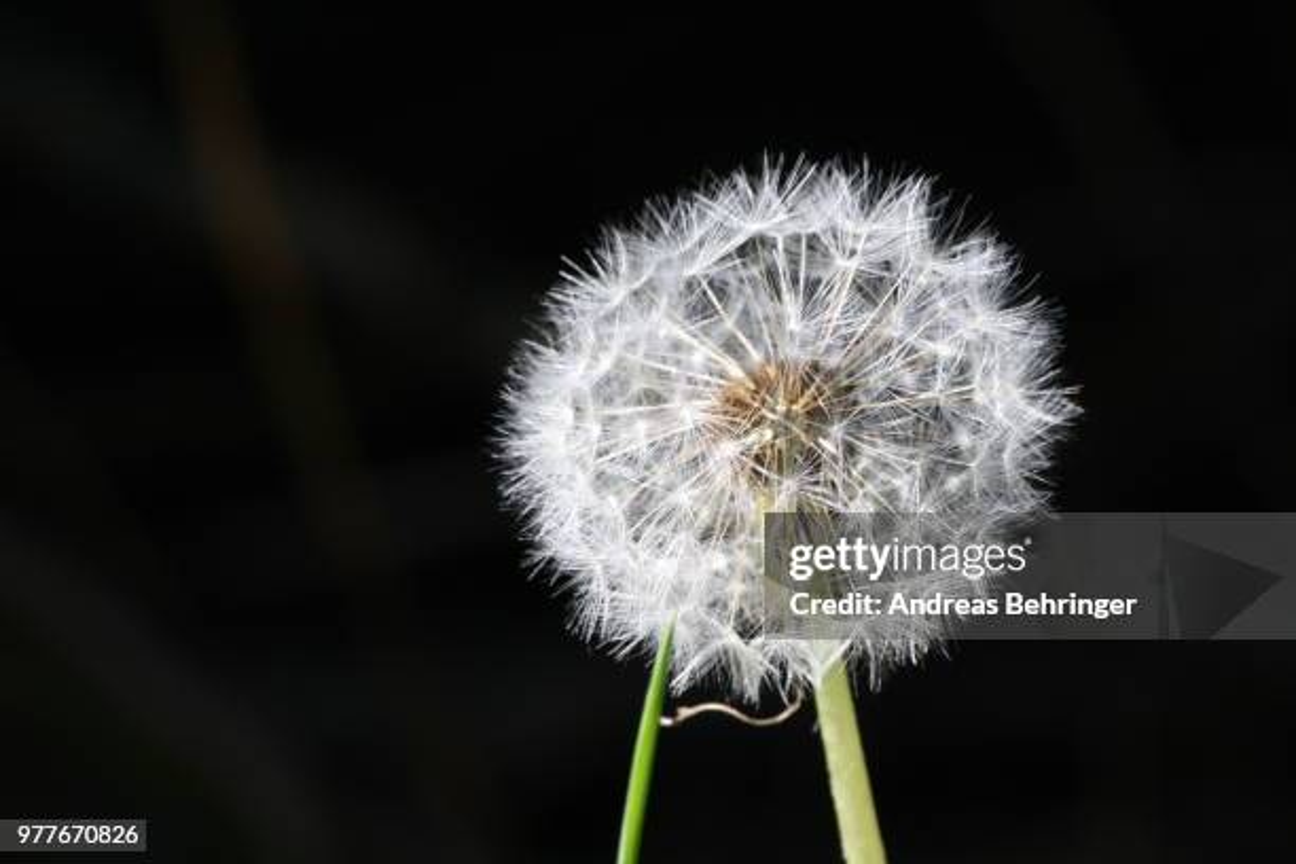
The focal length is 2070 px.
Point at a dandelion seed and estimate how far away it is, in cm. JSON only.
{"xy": [774, 405], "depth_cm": 15.6}
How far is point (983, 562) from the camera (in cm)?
15.6
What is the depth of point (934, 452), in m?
0.16
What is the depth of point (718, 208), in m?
0.17
